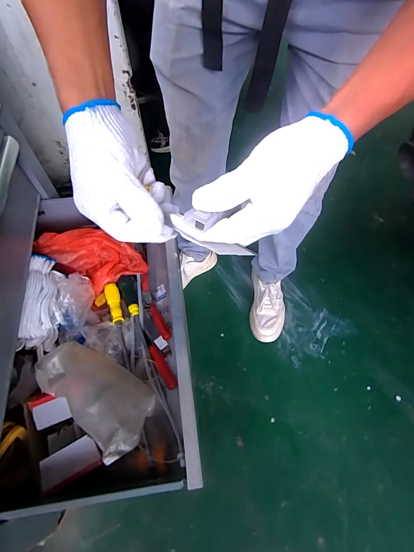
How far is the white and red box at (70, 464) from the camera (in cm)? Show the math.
Opposite edges: (40, 481), (98, 448)
True size ≈ 11.2 cm
Size in the image = √((98 - 40)² + (481 - 448)²) = 67 px
Focal length ≈ 290 px
Distance = focal length × true size / size in the image = 290 × 11.2 / 67 = 48.5 cm
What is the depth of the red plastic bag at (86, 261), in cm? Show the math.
Opposite edges: (34, 242), (147, 271)
True size ≈ 27.4 cm
Size in the image = √((147 - 34)² + (271 - 242)²) = 117 px
Distance = focal length × true size / size in the image = 290 × 27.4 / 117 = 67.9 cm
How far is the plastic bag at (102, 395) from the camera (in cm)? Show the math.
Opposite edges: (52, 350), (136, 447)
True size ≈ 22.8 cm
Size in the image = √((136 - 52)² + (447 - 350)²) = 128 px
Distance = focal length × true size / size in the image = 290 × 22.8 / 128 = 51.7 cm
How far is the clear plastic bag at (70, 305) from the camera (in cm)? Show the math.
Opposite edges: (68, 274), (73, 337)
True size ≈ 13.2 cm
Size in the image = √((73 - 68)² + (337 - 274)²) = 63 px
Distance = focal length × true size / size in the image = 290 × 13.2 / 63 = 60.8 cm
